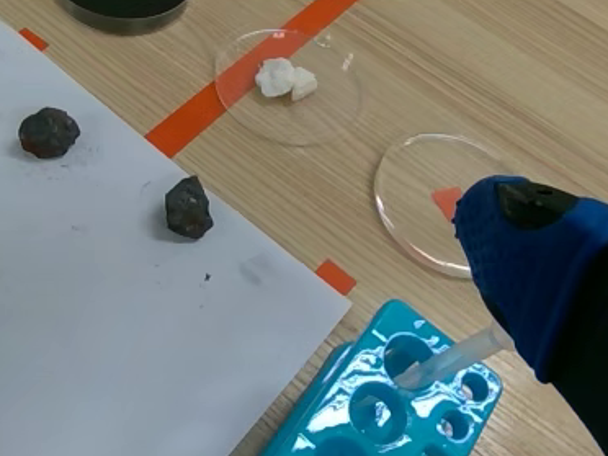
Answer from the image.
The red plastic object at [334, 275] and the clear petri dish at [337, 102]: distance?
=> 11.5 centimetres
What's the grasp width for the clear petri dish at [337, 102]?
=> 9.1 centimetres
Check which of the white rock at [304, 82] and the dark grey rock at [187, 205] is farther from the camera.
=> the white rock
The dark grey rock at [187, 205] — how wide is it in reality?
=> 2.2 centimetres
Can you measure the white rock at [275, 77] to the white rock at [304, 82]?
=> 1.8 centimetres
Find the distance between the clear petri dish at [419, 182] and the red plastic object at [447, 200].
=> 1.8 centimetres
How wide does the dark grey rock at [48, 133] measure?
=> 2.6 centimetres
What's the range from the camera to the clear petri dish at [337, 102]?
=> 38.6 centimetres
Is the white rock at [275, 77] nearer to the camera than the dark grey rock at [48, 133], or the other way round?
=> the dark grey rock
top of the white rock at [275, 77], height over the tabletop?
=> 1.5 centimetres
